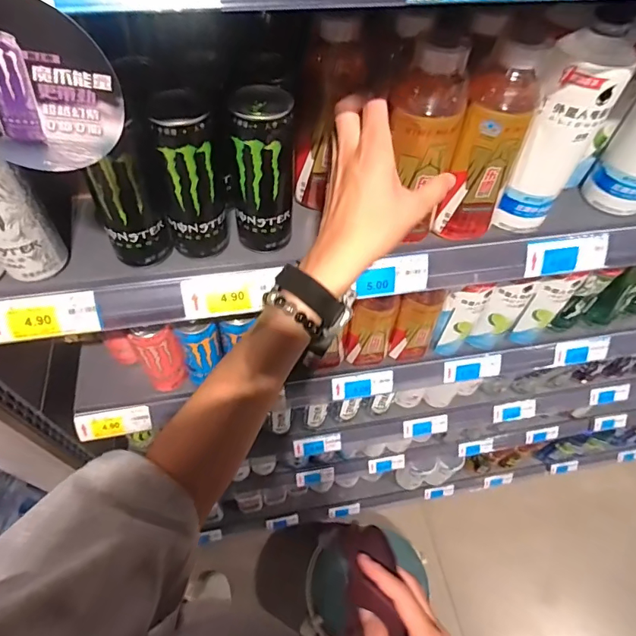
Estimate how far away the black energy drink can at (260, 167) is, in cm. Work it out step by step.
Edges: (260, 84), (260, 252)
Actual size ≈ 15.4 cm
Size in pixels = 252 - 84 = 168 px
Focal length ≈ 440 px
Distance = focal length × actual size / size in pixels = 440 × 15.4 / 168 = 40.3 cm
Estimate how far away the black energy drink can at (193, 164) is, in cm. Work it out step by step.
Edges: (174, 89), (204, 258)
Actual size ≈ 15.5 cm
Size in pixels = √((204 - 174)² + (258 - 89)²) = 172 px
Distance = focal length × actual size / size in pixels = 440 × 15.5 / 172 = 39.7 cm
